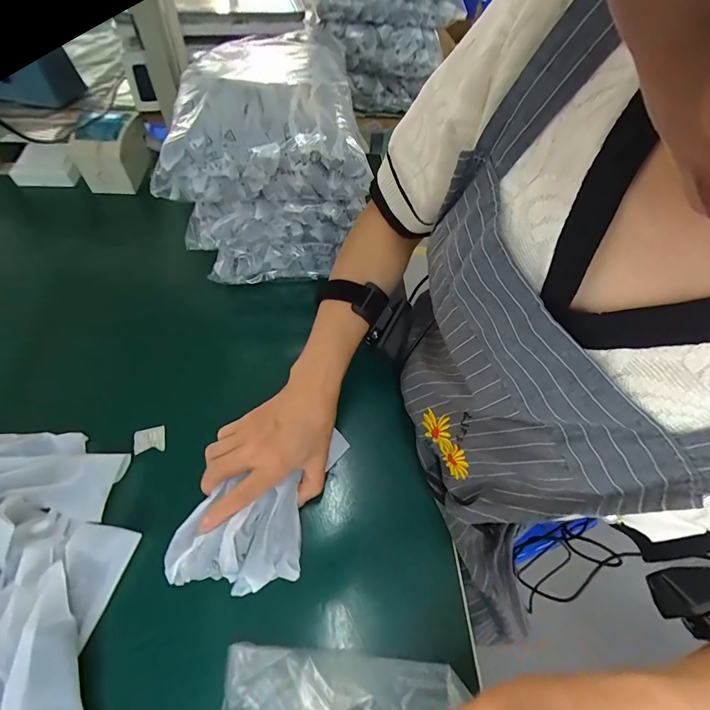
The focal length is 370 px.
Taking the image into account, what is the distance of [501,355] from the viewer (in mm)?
226

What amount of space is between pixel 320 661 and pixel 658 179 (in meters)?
0.370

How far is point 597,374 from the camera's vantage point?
0.188 metres

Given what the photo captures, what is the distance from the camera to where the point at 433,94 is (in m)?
0.266

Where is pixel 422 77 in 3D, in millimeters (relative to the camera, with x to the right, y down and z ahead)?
(113, -461, 609)

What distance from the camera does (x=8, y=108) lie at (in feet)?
2.087

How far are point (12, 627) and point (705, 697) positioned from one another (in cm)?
42.9

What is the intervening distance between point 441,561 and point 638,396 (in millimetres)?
452

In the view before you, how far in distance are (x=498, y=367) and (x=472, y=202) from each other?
0.346ft

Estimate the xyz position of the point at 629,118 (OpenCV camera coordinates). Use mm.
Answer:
(122, -105, 162)

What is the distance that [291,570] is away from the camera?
295 millimetres

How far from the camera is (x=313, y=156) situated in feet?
1.225

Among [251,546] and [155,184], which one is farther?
[155,184]

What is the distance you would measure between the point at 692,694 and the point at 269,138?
50.6cm

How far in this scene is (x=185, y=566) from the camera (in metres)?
0.292

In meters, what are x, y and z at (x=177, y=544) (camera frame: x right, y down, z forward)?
(-0.149, 0.159, 0.307)

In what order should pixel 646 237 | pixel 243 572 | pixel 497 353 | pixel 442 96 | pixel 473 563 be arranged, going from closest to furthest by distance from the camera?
pixel 646 237 < pixel 497 353 < pixel 442 96 < pixel 243 572 < pixel 473 563

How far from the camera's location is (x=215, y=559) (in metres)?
0.298

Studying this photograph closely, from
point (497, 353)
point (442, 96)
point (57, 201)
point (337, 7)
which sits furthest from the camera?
point (57, 201)

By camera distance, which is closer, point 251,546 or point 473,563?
point 251,546

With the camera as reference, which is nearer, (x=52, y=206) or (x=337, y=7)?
(x=337, y=7)

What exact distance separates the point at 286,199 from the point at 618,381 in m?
0.361

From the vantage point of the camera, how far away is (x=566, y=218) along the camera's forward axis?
18.6 cm
